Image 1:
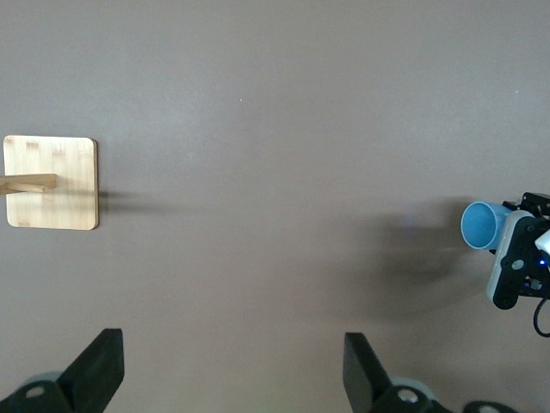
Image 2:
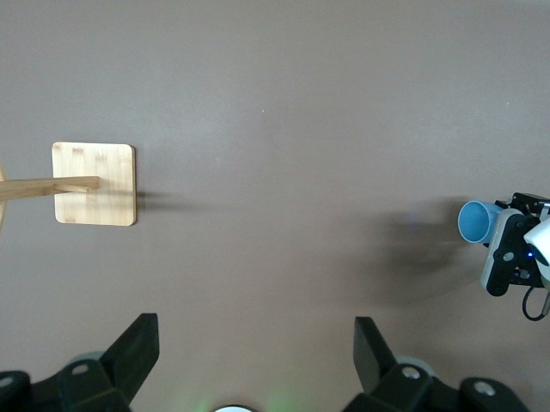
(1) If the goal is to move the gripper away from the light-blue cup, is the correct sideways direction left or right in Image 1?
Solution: Left.
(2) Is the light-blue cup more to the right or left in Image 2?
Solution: Right.
